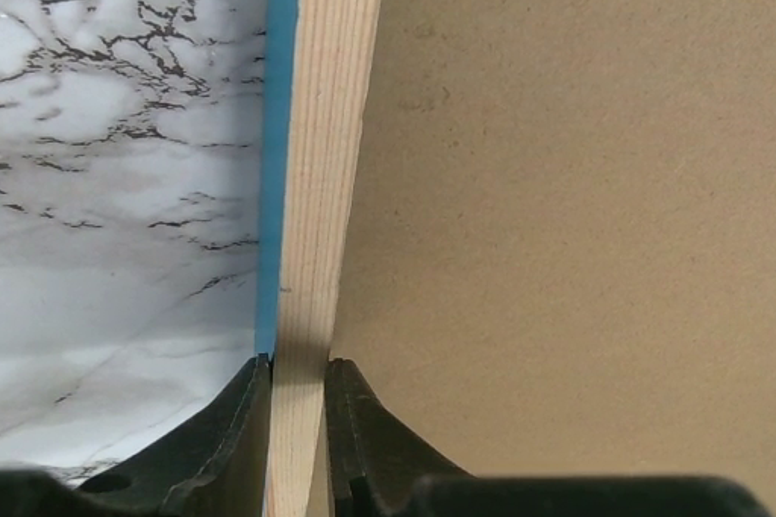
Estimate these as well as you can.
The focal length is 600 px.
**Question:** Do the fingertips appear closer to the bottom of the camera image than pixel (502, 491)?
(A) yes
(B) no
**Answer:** B

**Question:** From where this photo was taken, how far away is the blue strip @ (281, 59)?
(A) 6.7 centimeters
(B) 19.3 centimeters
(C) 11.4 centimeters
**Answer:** C

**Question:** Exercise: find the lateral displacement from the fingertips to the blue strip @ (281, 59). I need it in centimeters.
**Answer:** left 0.3 centimeters

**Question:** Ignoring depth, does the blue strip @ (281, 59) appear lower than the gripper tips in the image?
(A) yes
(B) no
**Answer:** B

